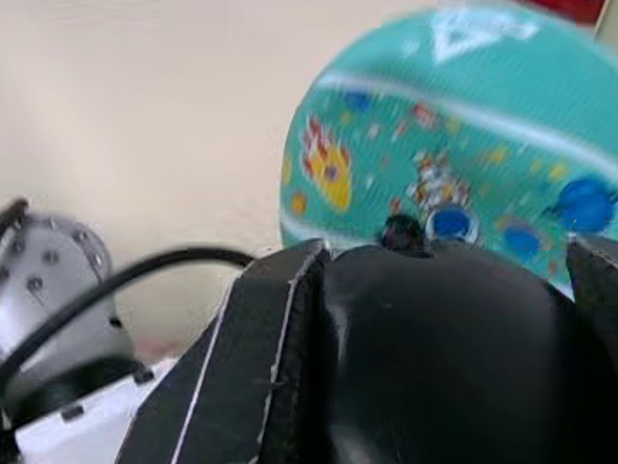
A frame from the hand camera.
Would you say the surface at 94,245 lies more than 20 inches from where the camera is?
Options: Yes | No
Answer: No
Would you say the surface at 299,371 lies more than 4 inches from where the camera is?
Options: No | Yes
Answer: No
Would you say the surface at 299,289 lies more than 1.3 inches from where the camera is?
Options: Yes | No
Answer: Yes
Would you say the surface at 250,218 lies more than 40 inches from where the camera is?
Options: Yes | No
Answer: No
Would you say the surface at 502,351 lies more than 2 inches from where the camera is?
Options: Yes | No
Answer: Yes
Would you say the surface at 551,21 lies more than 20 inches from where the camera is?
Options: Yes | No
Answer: No
